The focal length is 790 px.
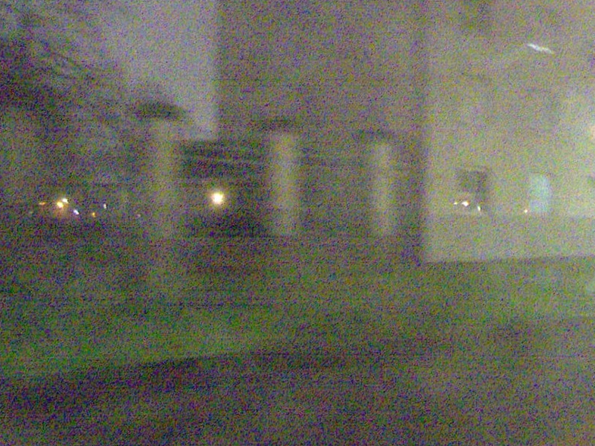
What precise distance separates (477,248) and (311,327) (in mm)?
15681

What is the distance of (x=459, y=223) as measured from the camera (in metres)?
23.5

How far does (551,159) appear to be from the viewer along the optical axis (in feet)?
88.0

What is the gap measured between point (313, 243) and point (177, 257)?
3980 millimetres

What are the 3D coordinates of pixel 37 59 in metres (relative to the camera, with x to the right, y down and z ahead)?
(-11.58, -6.99, 34.92)

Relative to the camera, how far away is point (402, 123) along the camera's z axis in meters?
23.3

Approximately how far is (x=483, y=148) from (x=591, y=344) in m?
15.9

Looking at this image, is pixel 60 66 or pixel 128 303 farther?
pixel 60 66

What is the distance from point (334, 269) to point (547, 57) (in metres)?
12.9

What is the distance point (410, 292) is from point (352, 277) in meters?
2.67

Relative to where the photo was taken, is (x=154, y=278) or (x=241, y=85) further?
(x=241, y=85)

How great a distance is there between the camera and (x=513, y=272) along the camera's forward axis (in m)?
19.2

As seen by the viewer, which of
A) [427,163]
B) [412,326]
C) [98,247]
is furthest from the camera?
[427,163]

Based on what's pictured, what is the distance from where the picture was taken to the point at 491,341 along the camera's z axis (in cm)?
897

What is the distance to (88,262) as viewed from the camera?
15651 millimetres

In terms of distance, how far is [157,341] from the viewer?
833cm

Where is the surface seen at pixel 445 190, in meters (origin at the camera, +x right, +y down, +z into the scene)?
(4.34, -0.92, 23.11)

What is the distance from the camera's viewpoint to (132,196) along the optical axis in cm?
1778

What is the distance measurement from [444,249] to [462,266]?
2.58 meters

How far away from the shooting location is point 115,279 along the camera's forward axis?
15.0 meters

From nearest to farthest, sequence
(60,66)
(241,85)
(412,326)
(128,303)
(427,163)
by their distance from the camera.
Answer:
1. (412,326)
2. (128,303)
3. (427,163)
4. (241,85)
5. (60,66)

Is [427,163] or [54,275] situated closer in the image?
[54,275]

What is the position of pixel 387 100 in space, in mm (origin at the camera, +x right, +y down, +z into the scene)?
(2735, -3585, 23805)
